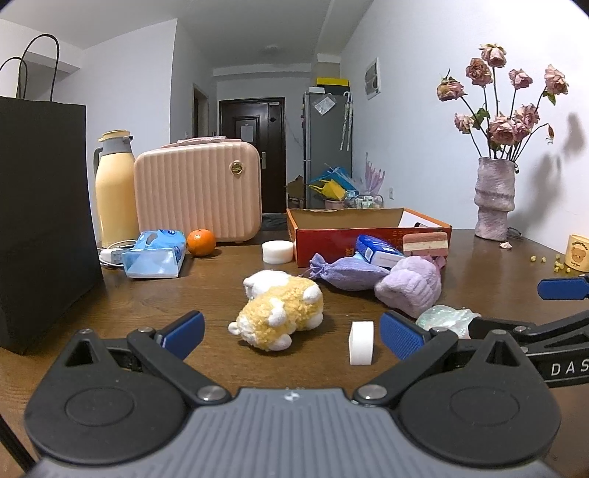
estimated depth of the yellow thermos @ <114, 191>: 0.6 meters.
camera proximity point <157, 120> vs the yellow-and-white plush toy @ <280, 312>: The yellow-and-white plush toy @ <280, 312>.
Euclidean the white wedge sponge @ <362, 343>–the yellow thermos @ <114, 191>: 0.7 meters.
point <295, 174> z-depth: 4.9 meters.
point <192, 73> camera range: 2.9 meters.
measured depth of point <282, 111>: 4.5 meters.
distance from point <369, 155> to the yellow-and-white plush toy @ <280, 312>: 2.5 meters.
farther of the white wedge sponge @ <362, 343> and point <417, 154>: Point <417, 154>.
